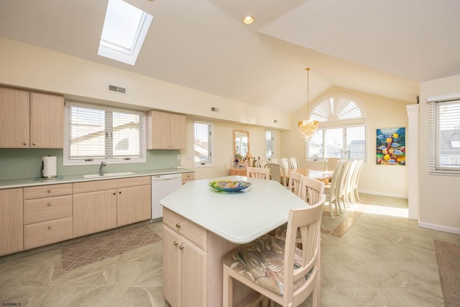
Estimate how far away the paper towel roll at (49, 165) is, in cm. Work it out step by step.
Edge pixels: (49, 156), (49, 178)
Physical size: about 31.7 cm
Size in pixels = 178 - 156 = 22 px
Focal length: about 180 px
Depth = focal length * physical size / size in pixels = 180 * 31.7 / 22 = 259.4 cm
